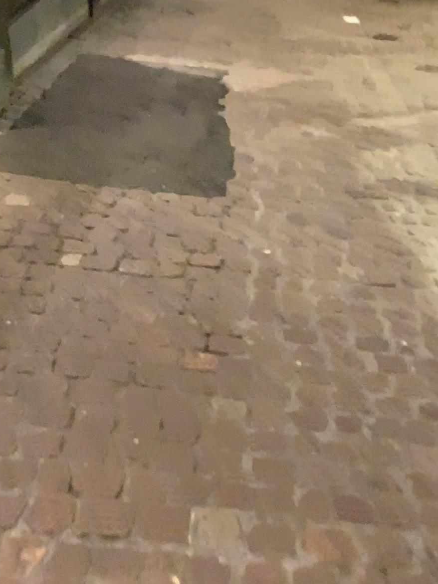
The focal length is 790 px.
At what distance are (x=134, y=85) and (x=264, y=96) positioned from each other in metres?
0.75

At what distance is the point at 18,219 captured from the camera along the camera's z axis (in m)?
2.87

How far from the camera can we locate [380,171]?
12.1 ft

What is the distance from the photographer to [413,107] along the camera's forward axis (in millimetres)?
4682

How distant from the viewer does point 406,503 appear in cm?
173

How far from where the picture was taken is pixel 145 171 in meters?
3.42

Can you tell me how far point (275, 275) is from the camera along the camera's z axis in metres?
2.68

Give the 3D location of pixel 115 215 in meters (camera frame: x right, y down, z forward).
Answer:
(-0.39, -0.28, 2.99)

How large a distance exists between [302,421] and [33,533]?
0.74 meters

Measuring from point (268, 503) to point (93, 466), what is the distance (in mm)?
402

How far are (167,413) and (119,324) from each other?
17.6 inches

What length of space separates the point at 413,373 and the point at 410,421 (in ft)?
0.79

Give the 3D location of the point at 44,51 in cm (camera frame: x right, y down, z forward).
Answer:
(-107, -147, 492)

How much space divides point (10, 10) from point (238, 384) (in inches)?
111

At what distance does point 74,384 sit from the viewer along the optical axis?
2011 mm

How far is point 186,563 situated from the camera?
1.52 meters

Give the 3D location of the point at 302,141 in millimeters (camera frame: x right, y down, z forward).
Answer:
(413, -746, 3958)

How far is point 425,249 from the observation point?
2967 mm
